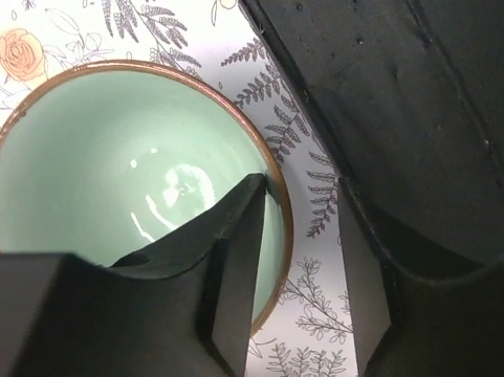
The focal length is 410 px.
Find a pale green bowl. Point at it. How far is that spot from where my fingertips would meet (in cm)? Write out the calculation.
Where the fingertips would meet: pixel (300, 185), depth ≈ 14.9 cm
Pale green bowl: pixel (117, 150), depth ≈ 18.5 cm
Ahead = object depth - fingertip depth = 18.5 - 14.9 = 3.6 cm
Right of the fingertips ≈ -8.3 cm
Down from the fingertips ≈ -1.1 cm
Total distance = √(ahead² + right² + down²) = √(3.6² + (-8.3)² + (-1.1)²) = 9.1 cm
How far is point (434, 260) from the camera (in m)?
0.075
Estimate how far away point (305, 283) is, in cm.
21.2
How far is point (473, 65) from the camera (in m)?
0.186
